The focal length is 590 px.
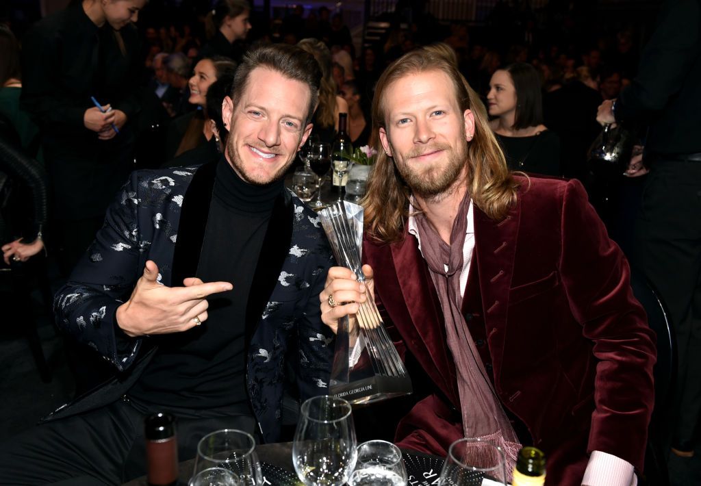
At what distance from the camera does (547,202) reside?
1718 mm

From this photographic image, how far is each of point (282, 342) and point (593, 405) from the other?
0.93m

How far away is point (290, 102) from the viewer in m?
1.88

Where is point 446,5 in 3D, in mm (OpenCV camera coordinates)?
(2919, -7200, 17922)

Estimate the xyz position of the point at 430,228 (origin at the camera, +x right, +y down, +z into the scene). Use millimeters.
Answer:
(254, -46, 1861)

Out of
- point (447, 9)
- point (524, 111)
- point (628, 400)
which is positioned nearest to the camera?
point (628, 400)

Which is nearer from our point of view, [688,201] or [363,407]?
[363,407]

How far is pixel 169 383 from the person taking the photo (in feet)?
5.83

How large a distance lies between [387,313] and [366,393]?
517mm

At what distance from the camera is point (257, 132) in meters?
1.86

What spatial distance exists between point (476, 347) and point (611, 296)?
1.30ft

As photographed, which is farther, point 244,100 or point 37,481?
point 244,100

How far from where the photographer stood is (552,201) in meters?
1.71

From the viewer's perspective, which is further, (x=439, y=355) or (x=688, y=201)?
(x=688, y=201)

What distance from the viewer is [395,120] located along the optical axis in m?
1.89

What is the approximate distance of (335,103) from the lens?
14.9ft

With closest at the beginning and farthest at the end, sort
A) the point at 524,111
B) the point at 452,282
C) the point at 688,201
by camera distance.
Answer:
the point at 452,282 → the point at 688,201 → the point at 524,111

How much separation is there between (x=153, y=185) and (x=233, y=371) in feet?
2.05

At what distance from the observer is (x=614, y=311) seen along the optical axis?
1582mm

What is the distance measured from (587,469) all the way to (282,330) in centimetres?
94

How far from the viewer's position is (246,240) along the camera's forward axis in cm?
186

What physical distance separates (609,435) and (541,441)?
24 centimetres

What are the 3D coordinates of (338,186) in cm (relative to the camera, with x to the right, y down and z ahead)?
(-7, -33, 345)
